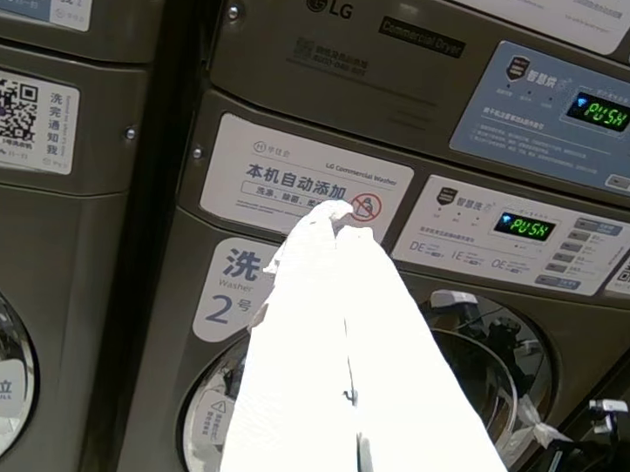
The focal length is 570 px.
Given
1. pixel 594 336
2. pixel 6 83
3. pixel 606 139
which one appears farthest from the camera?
pixel 594 336

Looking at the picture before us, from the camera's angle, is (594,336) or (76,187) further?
(594,336)

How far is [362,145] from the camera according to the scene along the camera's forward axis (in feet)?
1.746

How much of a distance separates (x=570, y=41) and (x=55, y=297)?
0.574m

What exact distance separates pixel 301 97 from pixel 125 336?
425mm

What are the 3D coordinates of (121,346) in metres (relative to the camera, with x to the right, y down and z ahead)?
(-0.264, 0.151, 0.747)

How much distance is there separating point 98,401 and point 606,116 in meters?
0.729

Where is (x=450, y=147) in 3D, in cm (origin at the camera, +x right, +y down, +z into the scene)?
(12.7, -8.2, 54.1)

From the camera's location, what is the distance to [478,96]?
51.5cm

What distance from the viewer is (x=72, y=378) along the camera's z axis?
71.0 centimetres

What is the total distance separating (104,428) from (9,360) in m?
0.246

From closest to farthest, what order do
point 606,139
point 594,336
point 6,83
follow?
point 6,83 < point 606,139 < point 594,336

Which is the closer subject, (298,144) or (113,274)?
(298,144)

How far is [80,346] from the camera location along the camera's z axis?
26.81 inches

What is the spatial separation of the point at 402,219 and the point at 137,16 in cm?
31.1

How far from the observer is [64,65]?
46.5 cm

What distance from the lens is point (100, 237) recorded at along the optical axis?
1.931 ft

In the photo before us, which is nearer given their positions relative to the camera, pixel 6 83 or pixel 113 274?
pixel 6 83

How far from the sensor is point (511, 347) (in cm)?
74.4

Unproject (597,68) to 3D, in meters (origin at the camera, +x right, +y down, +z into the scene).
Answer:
(0.249, -0.148, 0.517)

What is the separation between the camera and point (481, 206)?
585 millimetres

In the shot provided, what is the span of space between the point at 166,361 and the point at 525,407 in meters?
0.520

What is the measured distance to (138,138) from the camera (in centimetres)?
54.7
